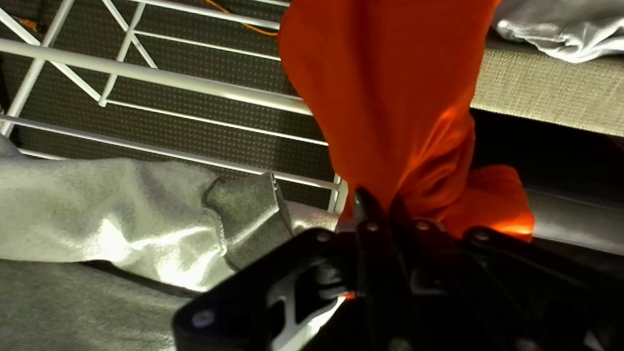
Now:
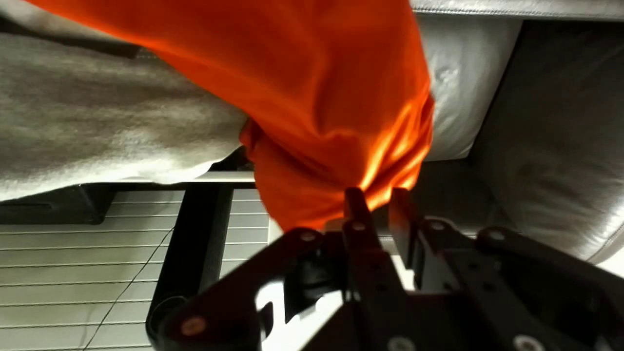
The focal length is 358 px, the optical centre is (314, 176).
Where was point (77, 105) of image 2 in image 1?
[135, 328]
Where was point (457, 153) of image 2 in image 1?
hidden
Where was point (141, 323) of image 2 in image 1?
out of view
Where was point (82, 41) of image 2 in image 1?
[152, 282]
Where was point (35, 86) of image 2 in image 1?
[114, 312]
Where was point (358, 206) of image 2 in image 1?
on the gripper
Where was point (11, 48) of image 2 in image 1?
[108, 285]
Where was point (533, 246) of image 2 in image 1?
on the gripper
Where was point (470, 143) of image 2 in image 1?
hidden
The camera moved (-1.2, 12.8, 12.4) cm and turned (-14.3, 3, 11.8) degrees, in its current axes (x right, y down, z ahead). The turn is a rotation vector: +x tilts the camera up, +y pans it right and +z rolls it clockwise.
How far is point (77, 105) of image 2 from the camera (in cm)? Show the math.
Same point in image 1: (135, 328)
Lens distortion: small
Without the rotation = (135, 328) rotated by (14.3, -3, -11.8) degrees = (151, 266)
Shift in y = 266 - 105 = 161 px
Pixels from centre = 266 - 176 = 90 px
Depth = (focal length * move down - pixels from centre * move ahead) / shift = (358 * 12.8 - 90 * 12.4) / 161 = (4582.4 - 1116) / 161 = 3466.4 / 161 = 21.5 cm
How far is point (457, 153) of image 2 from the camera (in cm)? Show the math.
Same point in image 1: hidden, so can't triangulate
Depth ~ 118.6 cm
